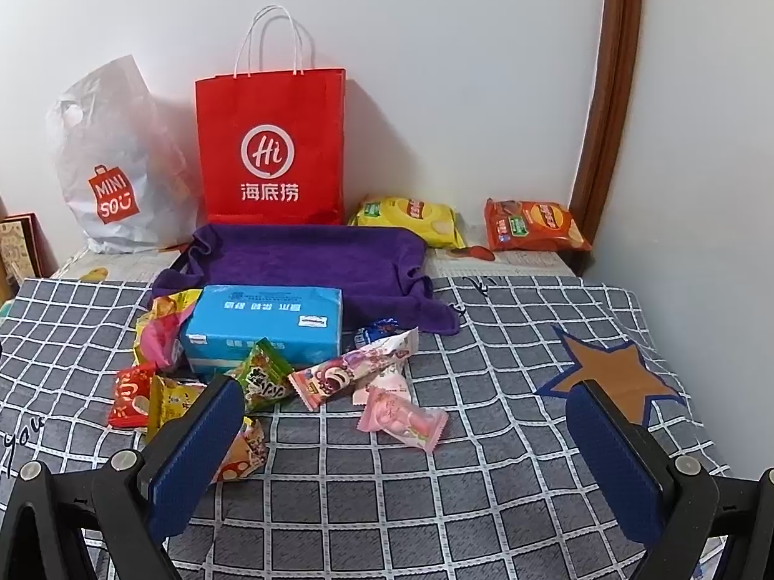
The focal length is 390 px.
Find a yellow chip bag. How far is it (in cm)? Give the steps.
Pixel: (433, 221)
Opposite edges: (360, 205), (458, 231)
Span in the image = √((458 - 360)² + (231 - 205)²) = 101 px
Real span ≈ 16.8 cm
Distance = focal length × real span / span in the image = 390 × 16.8 / 101 = 64.9 cm
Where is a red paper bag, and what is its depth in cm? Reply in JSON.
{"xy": [270, 128], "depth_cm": 51.3}
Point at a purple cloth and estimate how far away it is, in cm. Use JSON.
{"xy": [374, 264], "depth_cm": 55.5}
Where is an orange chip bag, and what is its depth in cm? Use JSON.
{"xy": [516, 224], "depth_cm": 65.9}
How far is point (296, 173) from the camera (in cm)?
55.2
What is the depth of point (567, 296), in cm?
52.7
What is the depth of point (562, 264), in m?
0.632
